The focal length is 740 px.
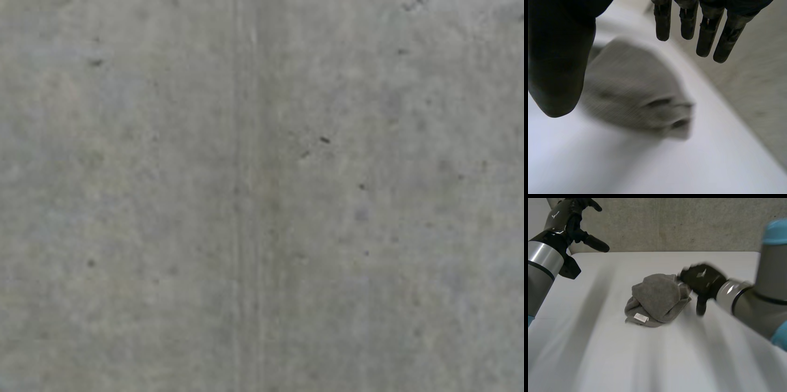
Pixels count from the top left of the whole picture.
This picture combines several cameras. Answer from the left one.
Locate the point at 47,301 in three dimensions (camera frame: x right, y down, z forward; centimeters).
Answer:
(-17.3, 8.5, 60.7)

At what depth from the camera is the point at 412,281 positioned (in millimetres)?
709

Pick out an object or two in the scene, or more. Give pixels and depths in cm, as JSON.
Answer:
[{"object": "bare concrete wall", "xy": [244, 301], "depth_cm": 65.7}]

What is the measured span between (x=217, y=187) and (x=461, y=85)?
28.0 cm

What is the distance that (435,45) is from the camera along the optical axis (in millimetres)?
739

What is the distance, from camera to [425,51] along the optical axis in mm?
734

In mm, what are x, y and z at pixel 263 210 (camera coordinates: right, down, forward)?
(1, 12, 669)

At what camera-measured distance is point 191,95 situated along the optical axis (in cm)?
65.7

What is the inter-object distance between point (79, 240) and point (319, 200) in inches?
8.57

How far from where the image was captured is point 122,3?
2.113 ft

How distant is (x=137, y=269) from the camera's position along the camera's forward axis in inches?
24.85

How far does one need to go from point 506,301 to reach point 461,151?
6.15 inches

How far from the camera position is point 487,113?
75.1 cm

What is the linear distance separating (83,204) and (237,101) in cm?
16.4

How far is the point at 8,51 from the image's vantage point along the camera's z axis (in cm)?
61.2
